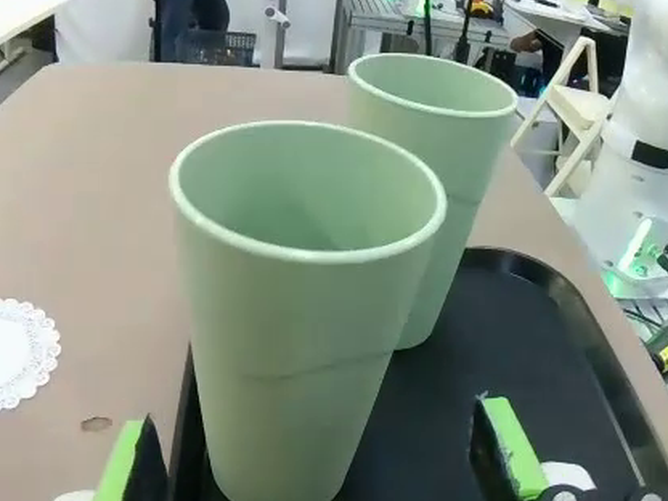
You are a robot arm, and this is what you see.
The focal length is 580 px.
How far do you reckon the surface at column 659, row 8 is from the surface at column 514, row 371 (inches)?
18.8 in
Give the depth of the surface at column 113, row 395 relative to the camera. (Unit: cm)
29.6 cm
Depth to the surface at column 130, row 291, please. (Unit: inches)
14.5 in
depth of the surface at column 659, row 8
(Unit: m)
0.549 m
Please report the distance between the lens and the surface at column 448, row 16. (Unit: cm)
191.7 cm
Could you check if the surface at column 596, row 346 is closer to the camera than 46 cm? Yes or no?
yes
